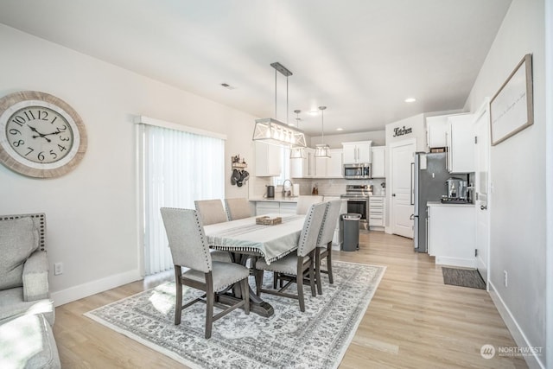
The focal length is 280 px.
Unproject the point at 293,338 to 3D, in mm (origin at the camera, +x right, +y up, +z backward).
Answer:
(129, -1176, -2162)

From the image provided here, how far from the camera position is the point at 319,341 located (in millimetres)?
2111

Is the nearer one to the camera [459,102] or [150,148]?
[150,148]

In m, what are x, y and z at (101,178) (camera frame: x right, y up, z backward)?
(-1.96, 0.07, -3.17)

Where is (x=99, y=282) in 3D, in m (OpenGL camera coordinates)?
(-1.96, -1.08, -3.14)

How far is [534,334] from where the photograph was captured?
5.65ft

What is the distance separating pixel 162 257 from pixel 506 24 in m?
4.39

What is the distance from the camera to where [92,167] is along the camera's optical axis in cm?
309

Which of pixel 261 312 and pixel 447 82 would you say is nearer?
pixel 261 312

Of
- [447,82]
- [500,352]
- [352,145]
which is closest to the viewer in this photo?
[500,352]

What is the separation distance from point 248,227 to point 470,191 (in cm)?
338

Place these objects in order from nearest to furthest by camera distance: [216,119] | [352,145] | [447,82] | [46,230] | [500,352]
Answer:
[500,352], [46,230], [447,82], [216,119], [352,145]

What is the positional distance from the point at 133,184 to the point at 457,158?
14.4ft

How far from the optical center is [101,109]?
10.4ft

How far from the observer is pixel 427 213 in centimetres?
477

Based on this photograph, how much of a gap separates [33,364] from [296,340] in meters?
1.59

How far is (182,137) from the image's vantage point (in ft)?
13.4

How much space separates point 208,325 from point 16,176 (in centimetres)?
218

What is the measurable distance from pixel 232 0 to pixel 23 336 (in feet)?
7.67

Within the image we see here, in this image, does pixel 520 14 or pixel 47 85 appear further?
pixel 47 85

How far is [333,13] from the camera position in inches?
89.4

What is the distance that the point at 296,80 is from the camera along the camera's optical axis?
3.72 meters

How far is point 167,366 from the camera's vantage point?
186 cm
